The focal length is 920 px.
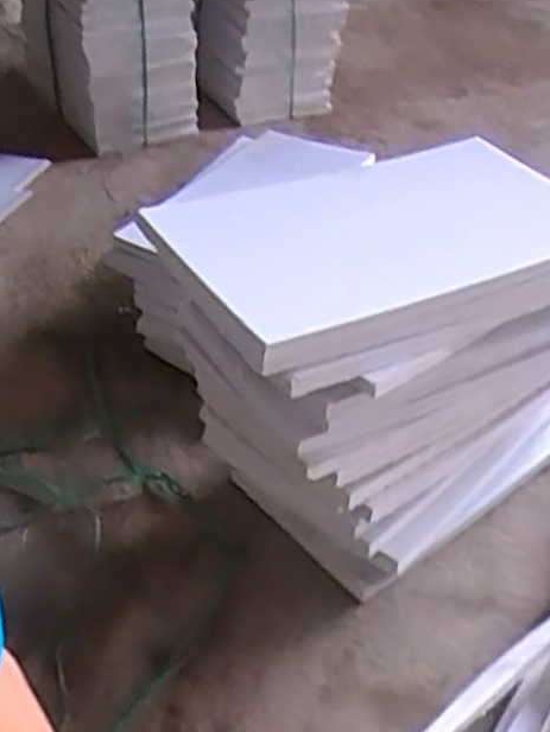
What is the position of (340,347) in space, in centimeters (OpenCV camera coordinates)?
(3.6, -1.1, 51.4)

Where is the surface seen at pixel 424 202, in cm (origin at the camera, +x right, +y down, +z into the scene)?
(12.4, -13.6, 76.7)

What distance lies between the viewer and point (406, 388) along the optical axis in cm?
57.3

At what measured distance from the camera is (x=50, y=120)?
1.438 m

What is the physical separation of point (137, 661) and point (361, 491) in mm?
219

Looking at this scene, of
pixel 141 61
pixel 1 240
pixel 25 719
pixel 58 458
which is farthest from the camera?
pixel 141 61

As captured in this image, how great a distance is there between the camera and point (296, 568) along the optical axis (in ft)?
2.386

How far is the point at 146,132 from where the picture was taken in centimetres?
126.2

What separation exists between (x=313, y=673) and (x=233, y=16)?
92.5cm

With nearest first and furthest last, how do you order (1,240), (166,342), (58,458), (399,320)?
(399,320) → (58,458) → (166,342) → (1,240)

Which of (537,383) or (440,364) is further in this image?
(537,383)

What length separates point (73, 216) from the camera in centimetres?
113.1

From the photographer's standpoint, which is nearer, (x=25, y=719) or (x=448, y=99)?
(x=25, y=719)

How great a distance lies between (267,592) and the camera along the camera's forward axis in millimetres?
711

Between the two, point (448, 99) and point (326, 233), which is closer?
point (326, 233)

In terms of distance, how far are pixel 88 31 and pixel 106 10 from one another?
0.044m

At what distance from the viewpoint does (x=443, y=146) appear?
2.362 feet

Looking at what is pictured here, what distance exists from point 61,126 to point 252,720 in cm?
106.4

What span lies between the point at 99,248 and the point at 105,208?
0.101 meters

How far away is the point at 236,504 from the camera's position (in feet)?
2.542

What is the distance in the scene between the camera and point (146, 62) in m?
1.192

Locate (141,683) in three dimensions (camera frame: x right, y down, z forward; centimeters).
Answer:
(-9.2, 21.8, 65.6)

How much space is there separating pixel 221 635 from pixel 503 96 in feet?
3.551
